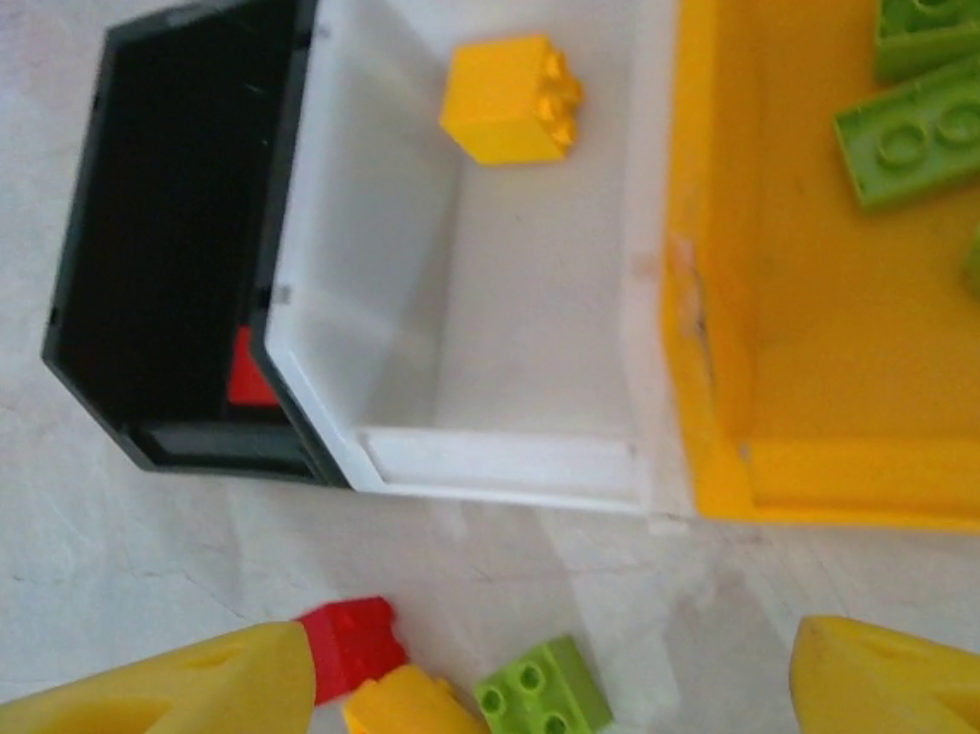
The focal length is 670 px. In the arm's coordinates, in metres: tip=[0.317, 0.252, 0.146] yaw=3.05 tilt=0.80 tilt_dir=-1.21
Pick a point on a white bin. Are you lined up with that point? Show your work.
White bin: pixel (511, 296)
Spot straight below the gripper: (723, 605)
Offset right in the image ≈ -0.070 m
Offset up in the image ≈ 0.114 m
Image right, in the arm's axes = (cos(yaw), sin(yaw)) = (cos(3.05), sin(3.05)) = (-0.996, 0.091)
Image up, in the arm's axes = (-sin(yaw), cos(yaw)) = (-0.091, -0.996)
Move = offset right × image right + offset up × image up = -0.070 × (-0.996, 0.091) + 0.114 × (-0.091, -0.996) = (0.059, -0.120) m
Target = tip + move = (0.317, 0.252) + (0.059, -0.120) = (0.376, 0.132) m
Length of the move = √(0.059² + (-0.120)²) = 0.134 m
Lined up (within 0.02 m)? 0.134 ≥ 0.02, so no
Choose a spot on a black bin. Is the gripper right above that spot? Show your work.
Black bin: pixel (161, 231)
Spot straight below the gripper: (723, 605)
Offset right in the image ≈ -0.215 m
Offset up in the image ≈ 0.155 m
Image right, in the arm's axes = (cos(yaw), sin(yaw)) = (cos(3.05), sin(3.05)) = (-0.996, 0.091)
Image up, in the arm's axes = (-sin(yaw), cos(yaw)) = (-0.091, -0.996)
Move = offset right × image right + offset up × image up = -0.215 × (-0.996, 0.091) + 0.155 × (-0.091, -0.996) = (0.200, -0.174) m
Target = tip + move = (0.317, 0.252) + (0.200, -0.174) = (0.517, 0.078) m
Length of the move = √(0.200² + (-0.174)²) = 0.265 m
Lined up (within 0.02 m)? 0.265 ≥ 0.02, so no
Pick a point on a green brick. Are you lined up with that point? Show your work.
Green brick: pixel (543, 705)
Spot straight below the gripper: (723, 605)
Offset right in the image ≈ -0.053 m
Offset up in the image ≈ -0.030 m
Image right, in the arm's axes = (cos(yaw), sin(yaw)) = (cos(3.05), sin(3.05)) = (-0.996, 0.091)
Image up, in the arm's axes = (-sin(yaw), cos(yaw)) = (-0.091, -0.996)
Move = offset right × image right + offset up × image up = -0.053 × (-0.996, 0.091) + (-0.030) × (-0.091, -0.996) = (0.056, 0.025) m
Target = tip + move = (0.317, 0.252) + (0.056, 0.025) = (0.373, 0.277) m
Length of the move = √(0.056² + 0.025²) = 0.061 m
Lined up (within 0.02 m)? 0.061 ≥ 0.02, so no
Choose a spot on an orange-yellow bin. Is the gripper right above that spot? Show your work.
Orange-yellow bin: pixel (805, 296)
Spot straight below the gripper: (723, 605)
Offset right in the image ≈ 0.035 m
Offset up in the image ≈ 0.093 m
Image right, in the arm's axes = (cos(yaw), sin(yaw)) = (cos(3.05), sin(3.05)) = (-0.996, 0.091)
Image up, in the arm's axes = (-sin(yaw), cos(yaw)) = (-0.091, -0.996)
Move = offset right × image right + offset up × image up = 0.035 × (-0.996, 0.091) + 0.093 × (-0.091, -0.996) = (-0.043, -0.089) m
Target = tip + move = (0.317, 0.252) + (-0.043, -0.089) = (0.274, 0.163) m
Length of the move = √((-0.043)² + (-0.089)²) = 0.099 m
Lined up (within 0.02 m)? 0.099 ≥ 0.02, so no
